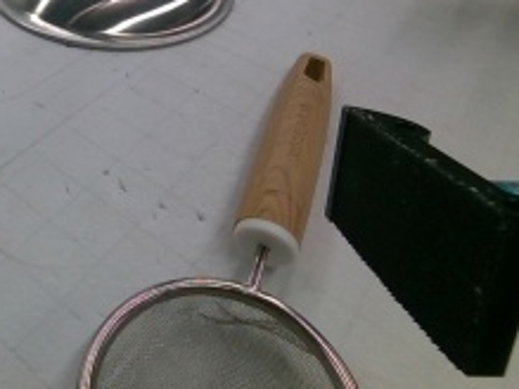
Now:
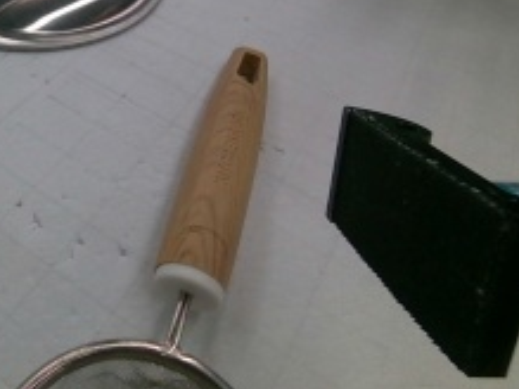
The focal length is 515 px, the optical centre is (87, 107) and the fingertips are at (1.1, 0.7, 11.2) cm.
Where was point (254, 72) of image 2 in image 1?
[319, 74]
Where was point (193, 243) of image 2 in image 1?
[270, 202]
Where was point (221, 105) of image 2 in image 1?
[290, 97]
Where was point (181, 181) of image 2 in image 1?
[252, 162]
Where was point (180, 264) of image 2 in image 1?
[259, 218]
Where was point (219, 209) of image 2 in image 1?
[292, 178]
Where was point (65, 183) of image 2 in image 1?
[146, 158]
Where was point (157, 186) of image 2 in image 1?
[230, 166]
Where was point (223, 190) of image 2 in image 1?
[295, 164]
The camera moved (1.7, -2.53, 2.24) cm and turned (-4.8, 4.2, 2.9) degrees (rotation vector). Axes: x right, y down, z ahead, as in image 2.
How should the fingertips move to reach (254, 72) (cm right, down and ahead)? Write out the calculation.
Same point in image 1: (319, 74)
Lens distortion: small
Corrected for the turn = (319, 74) rotated by (4.8, -4.2, -2.9) degrees = (274, 21)
Shift in y = 21 − 72 = -51 px
Pixels from centre = 21 − 107 = -86 px
Depth = (focal length × move down − pixels from centre × move ahead) ÷ shift = (515 × (-2.53) − (-86) × 2.24) ÷ (-51) = (-1302.95 − (-192.64)) ÷ (-51) = -1110.31 ÷ (-51) = 21.8 cm
Right of the camera = (x − centre x) × depth ÷ focal length = (254 − 87) × 21.8 ÷ 515 = 7.1 cm
Down from the camera = (y − centre y) × depth ÷ focal length = (72 − 107) × 21.8 ÷ 515 = -1.5 cm
Offset = (right, down, depth) − fingertips = (7.1, -1.5, 21.8) − (1.1, 0.7, 11.2) = (6.0, -2.2, 10.6) cm
Between the fingers? no
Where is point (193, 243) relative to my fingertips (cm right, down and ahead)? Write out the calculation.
Same point in image 1: (270, 202)
Lens distortion: small
Corrected for the turn = (270, 202) rotated by (4.8, -4.2, -2.9) degrees = (230, 148)
Shift in y = 148 − 243 = -95 px
Pixels from centre = 148 − 107 = 41 px
Depth = (focal length × move down − pixels from centre × move ahead) ÷ shift = (515 × (-2.53) − 41 × 2.24) ÷ (-95) = (-1302.95 − 91.84) ÷ (-95) = -1394.79 ÷ (-95) = 14.7 cm
Right of the camera = (x − centre x) × depth ÷ focal length = (193 − 87) × 14.7 ÷ 515 = 3.0 cm
Down from the camera = (y − centre y) × depth ÷ focal length = (243 − 107) × 14.7 ÷ 515 = 3.9 cm
Offset = (right, down, depth) − fingertips = (3.0, 3.9, 14.7) − (1.1, 0.7, 11.2) = (1.9, 3.2, 3.5) cm
Between the fingers? no
